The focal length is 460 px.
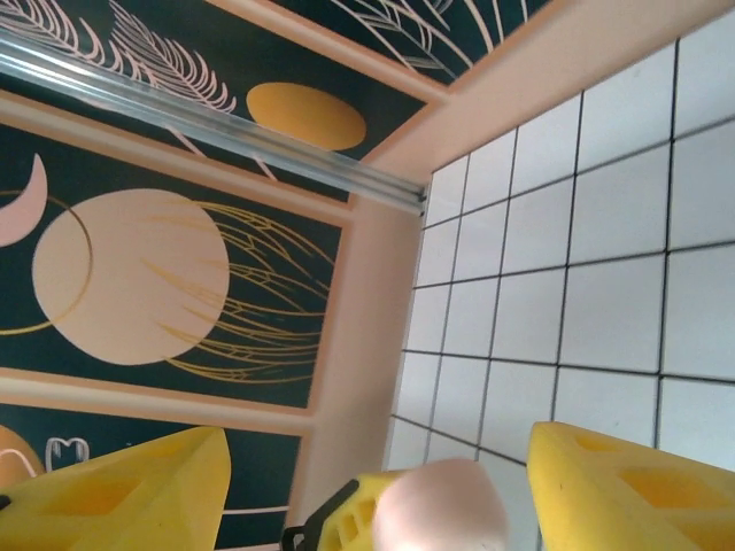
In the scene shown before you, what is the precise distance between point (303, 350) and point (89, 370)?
30.2 cm

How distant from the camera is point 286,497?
0.696 metres

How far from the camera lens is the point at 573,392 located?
0.416 meters

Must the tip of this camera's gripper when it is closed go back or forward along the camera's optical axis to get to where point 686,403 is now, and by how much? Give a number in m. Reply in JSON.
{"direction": "forward", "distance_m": 0.234}

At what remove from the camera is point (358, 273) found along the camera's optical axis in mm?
789

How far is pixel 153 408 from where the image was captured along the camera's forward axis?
63.5 centimetres

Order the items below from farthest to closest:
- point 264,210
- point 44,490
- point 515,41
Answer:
point 264,210
point 515,41
point 44,490

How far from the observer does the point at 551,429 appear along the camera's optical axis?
0.273ft

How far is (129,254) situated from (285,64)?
342 millimetres

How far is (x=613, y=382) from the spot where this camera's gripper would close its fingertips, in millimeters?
360

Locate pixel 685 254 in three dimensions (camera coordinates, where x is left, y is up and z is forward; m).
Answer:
(-0.250, 0.020, 0.353)

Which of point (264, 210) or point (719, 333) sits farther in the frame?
point (264, 210)

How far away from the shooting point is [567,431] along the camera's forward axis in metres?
0.083

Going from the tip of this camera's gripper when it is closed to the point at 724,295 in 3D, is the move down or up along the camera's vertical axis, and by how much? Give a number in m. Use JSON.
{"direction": "up", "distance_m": 0.023}

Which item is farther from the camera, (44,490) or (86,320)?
(86,320)

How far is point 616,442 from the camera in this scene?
0.257 feet

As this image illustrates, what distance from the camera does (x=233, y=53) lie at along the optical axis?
548 millimetres

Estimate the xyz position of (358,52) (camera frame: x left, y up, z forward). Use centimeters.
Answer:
(0.9, 25.7, 50.9)

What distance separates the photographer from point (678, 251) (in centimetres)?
35.9

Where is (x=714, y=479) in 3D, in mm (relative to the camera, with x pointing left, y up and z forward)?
(-51, -29, 66)

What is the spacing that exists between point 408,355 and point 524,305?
24.5 cm

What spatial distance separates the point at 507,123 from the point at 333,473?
585 millimetres

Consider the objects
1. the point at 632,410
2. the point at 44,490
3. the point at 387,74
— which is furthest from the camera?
the point at 387,74

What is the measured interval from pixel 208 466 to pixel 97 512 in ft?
0.071

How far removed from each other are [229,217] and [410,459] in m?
0.451

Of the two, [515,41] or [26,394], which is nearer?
[515,41]

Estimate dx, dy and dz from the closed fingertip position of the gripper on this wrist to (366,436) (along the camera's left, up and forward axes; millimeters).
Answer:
(2, -228, 665)
